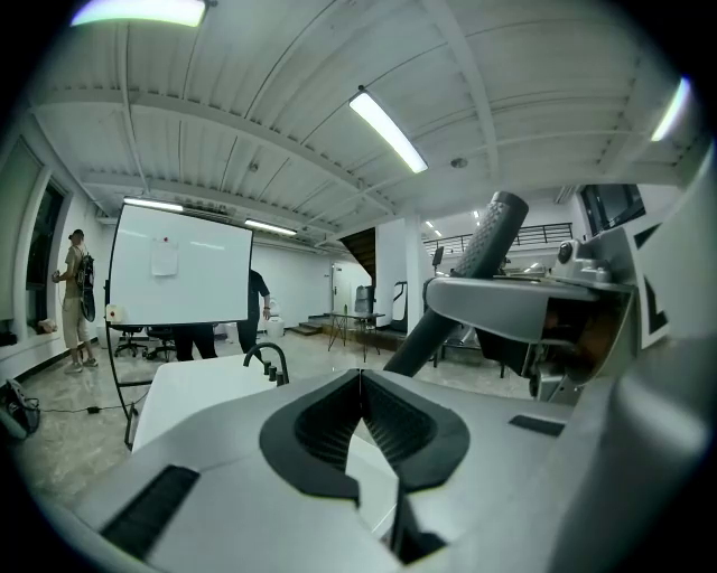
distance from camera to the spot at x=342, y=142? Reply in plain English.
1.76 metres, roughly.

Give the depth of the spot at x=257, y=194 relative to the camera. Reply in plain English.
It's about 2.73 metres away.

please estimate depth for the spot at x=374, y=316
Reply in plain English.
It's about 2.95 metres away.

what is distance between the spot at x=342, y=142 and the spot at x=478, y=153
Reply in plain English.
Estimated: 1.85 metres.

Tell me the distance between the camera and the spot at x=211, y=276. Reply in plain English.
1.22 metres or so.

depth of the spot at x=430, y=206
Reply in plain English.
Looks like 3.16 metres.

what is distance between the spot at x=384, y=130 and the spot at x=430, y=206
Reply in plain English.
I get 2.29 metres.

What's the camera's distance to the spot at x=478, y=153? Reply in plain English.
Approximately 1.66 metres.

